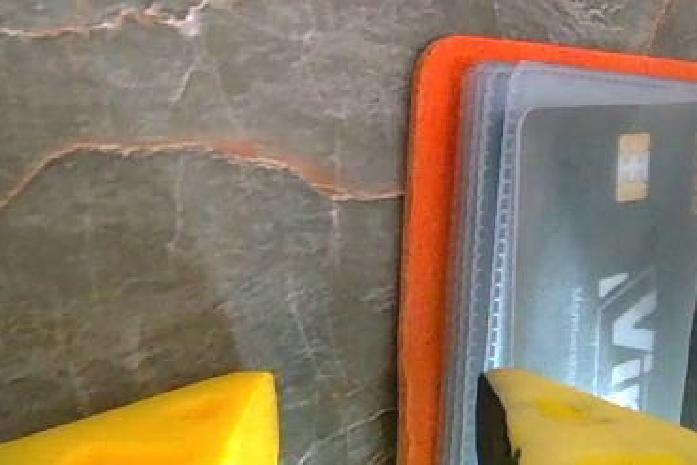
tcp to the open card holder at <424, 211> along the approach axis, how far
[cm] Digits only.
2.2
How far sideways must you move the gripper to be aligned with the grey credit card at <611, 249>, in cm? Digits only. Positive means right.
3.9
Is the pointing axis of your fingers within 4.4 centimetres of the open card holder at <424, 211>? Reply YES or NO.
YES
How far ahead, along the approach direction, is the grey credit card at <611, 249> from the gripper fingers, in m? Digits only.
0.029
